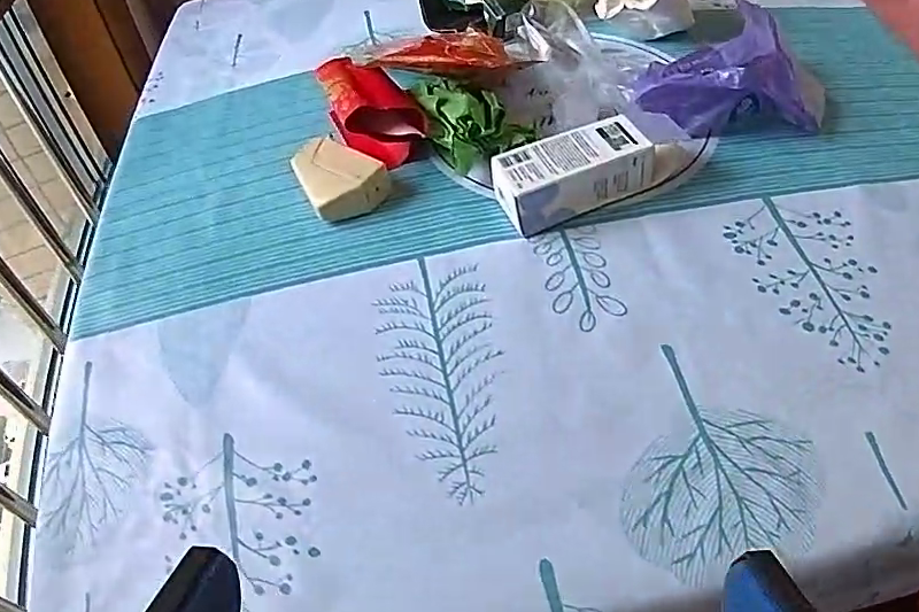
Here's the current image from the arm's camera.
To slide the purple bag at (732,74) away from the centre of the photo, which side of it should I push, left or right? left
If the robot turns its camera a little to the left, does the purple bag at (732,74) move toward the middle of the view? no
